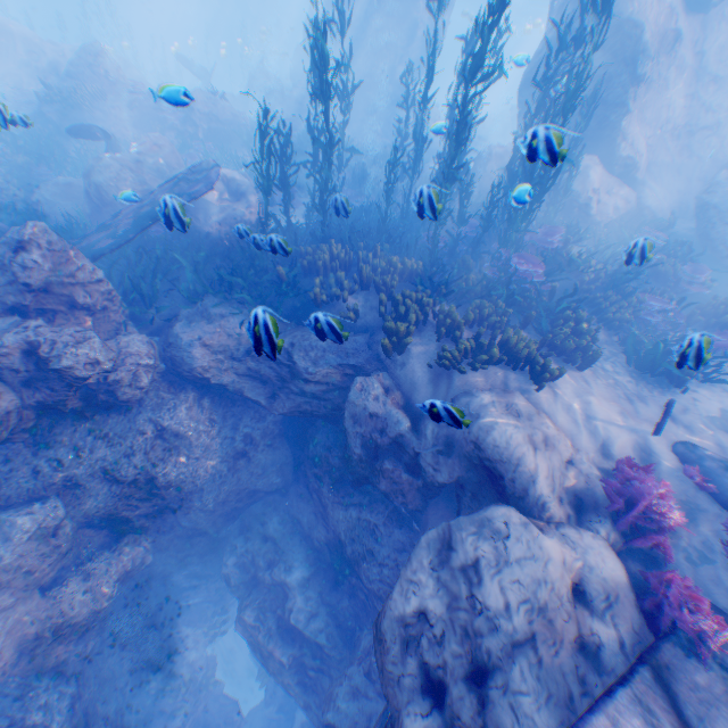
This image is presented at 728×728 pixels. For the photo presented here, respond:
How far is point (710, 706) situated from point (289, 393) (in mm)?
7625

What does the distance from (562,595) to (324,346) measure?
604 centimetres

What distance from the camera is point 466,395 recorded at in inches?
287

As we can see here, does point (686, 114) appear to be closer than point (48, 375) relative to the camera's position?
No

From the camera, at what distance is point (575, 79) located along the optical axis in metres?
8.42

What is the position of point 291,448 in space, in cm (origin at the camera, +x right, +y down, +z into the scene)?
(-203, 238, 1024)

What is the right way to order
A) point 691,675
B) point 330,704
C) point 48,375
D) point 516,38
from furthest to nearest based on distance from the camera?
point 516,38 > point 330,704 > point 48,375 > point 691,675

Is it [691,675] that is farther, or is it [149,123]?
[149,123]

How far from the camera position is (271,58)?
177 ft

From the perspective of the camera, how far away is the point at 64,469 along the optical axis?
7.22 metres

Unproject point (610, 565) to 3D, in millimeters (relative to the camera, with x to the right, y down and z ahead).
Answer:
(3433, 2815, 5074)

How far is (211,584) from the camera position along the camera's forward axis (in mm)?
11961

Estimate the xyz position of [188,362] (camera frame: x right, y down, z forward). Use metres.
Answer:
(-3.93, -0.04, 8.15)

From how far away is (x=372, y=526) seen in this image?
321 inches

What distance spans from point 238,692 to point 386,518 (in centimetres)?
2307

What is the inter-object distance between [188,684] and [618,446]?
530 inches

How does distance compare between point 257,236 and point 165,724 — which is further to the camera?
point 165,724

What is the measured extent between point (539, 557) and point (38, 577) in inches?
341

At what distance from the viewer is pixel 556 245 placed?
11570 millimetres

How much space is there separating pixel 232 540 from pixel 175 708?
485 cm

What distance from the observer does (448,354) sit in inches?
291

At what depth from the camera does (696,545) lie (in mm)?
5688

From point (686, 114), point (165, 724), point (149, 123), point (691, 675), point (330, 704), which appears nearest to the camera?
point (691, 675)
